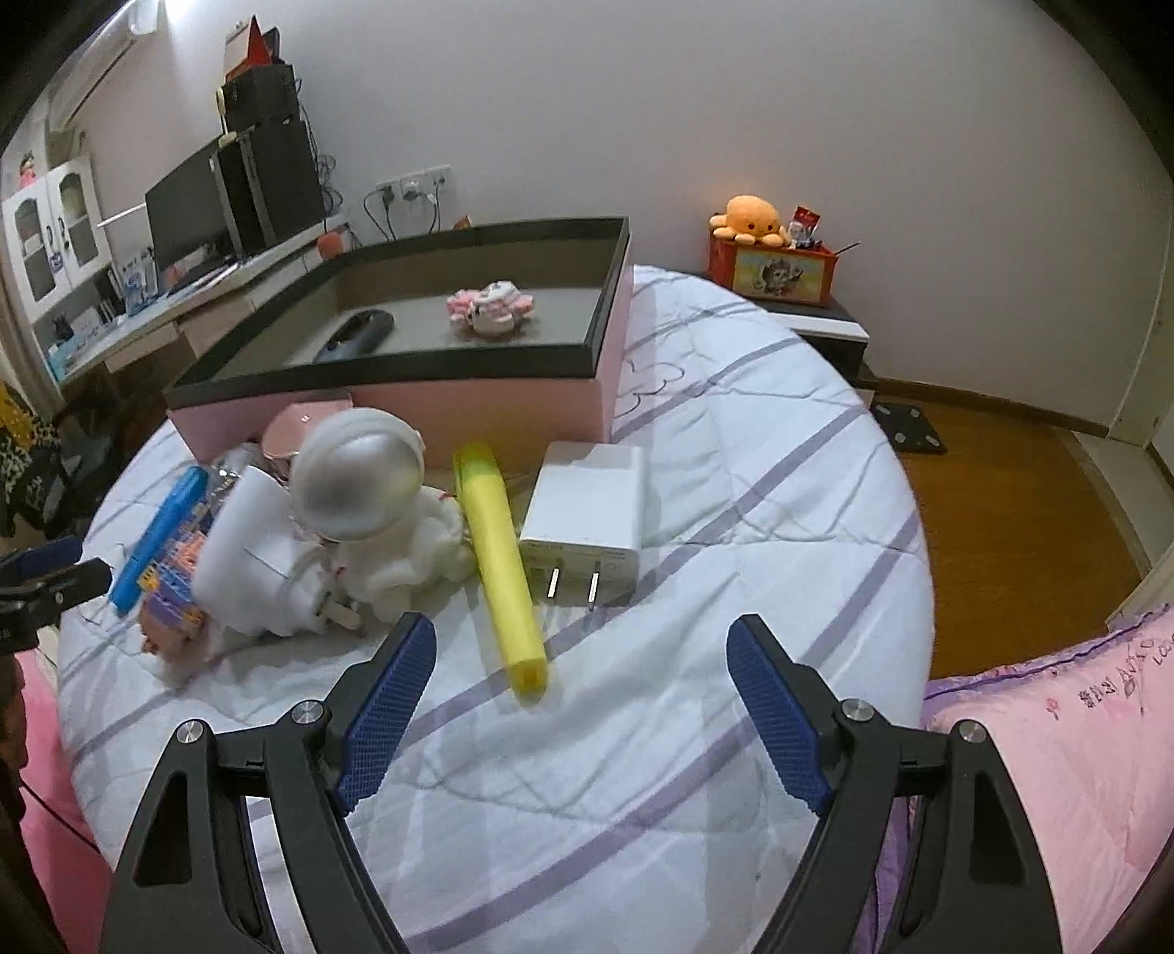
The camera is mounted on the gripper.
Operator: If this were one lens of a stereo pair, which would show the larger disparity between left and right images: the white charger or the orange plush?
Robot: the white charger
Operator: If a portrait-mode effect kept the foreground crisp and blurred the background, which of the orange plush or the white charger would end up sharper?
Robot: the white charger
